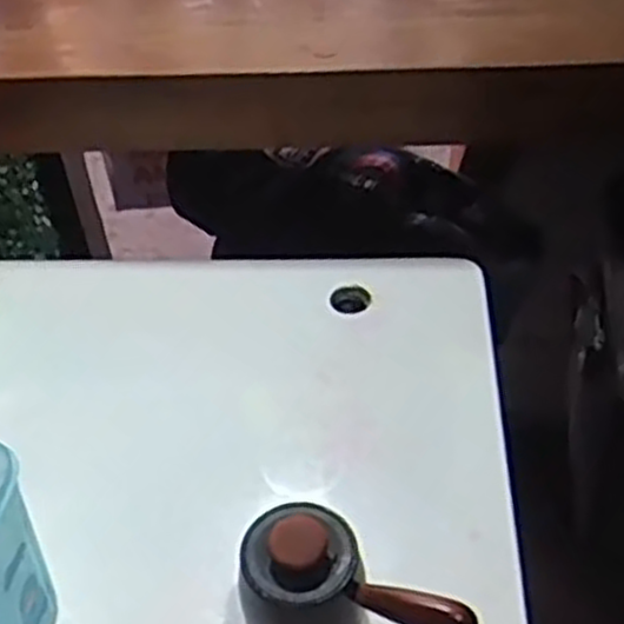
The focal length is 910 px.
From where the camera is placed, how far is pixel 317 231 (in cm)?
104.6

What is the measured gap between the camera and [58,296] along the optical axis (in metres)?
0.730

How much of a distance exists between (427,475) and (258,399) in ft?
0.457

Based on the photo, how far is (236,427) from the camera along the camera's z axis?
0.682 meters

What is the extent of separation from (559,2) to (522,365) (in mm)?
437

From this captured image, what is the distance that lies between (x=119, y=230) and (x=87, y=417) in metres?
1.402

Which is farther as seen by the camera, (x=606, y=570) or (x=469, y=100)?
(x=606, y=570)

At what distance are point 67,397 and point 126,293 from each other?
95 millimetres

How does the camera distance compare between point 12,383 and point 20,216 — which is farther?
point 20,216

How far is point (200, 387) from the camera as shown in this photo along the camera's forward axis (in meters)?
0.698

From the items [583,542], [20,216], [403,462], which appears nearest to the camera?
[403,462]

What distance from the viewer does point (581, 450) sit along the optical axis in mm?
1062

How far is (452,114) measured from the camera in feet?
2.464

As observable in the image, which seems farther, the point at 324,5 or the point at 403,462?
the point at 324,5

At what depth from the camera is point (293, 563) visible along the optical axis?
51.2 cm

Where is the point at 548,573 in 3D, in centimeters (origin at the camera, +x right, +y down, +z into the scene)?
(30.2, 33.5, 116.2)

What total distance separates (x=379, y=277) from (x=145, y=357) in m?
0.211

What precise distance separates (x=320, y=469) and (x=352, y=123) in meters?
0.301

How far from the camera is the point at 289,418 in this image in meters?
0.687

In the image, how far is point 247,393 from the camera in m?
0.696

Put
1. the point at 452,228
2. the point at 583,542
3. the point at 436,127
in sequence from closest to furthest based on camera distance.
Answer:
1. the point at 436,127
2. the point at 452,228
3. the point at 583,542

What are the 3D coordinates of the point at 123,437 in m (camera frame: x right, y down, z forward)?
(-0.148, 0.098, 0.702)

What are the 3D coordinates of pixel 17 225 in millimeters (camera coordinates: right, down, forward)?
(-432, -126, 1316)
